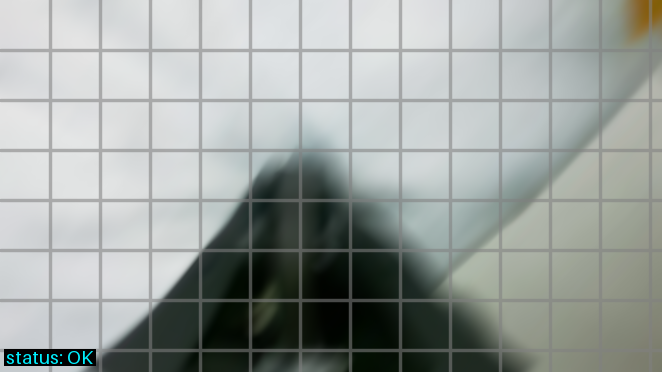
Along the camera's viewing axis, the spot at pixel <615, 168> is 11.4 cm out.
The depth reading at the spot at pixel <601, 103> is 11.5 cm.
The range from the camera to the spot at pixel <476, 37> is 12.0 cm.
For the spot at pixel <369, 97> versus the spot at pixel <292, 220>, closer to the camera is the spot at pixel <292, 220>.
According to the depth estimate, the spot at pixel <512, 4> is 11.7 cm from the camera.
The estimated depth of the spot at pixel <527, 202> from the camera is 11.8 cm.
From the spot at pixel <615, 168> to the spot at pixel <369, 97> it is 6.5 cm.
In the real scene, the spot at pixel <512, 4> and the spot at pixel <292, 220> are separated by 7.9 cm, point to point.
